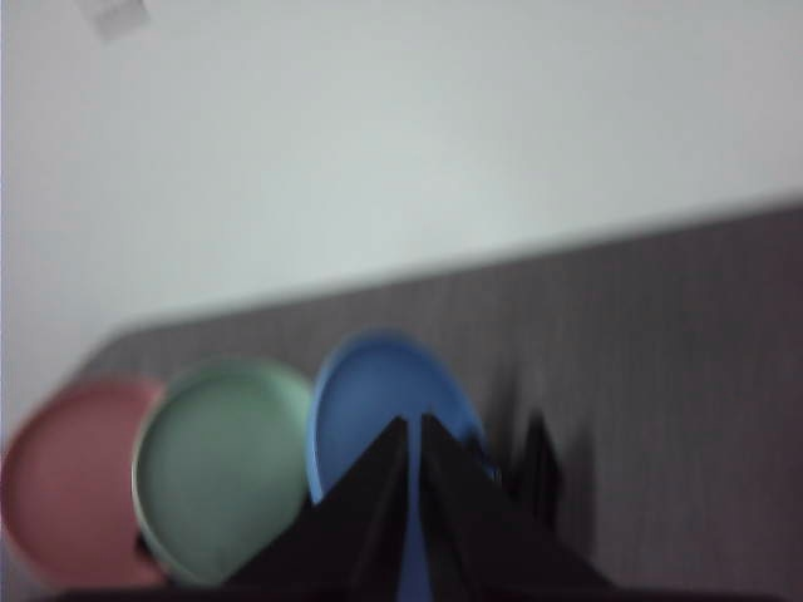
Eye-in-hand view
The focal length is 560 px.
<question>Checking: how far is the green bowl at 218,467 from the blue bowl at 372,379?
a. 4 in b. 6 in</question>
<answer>b</answer>
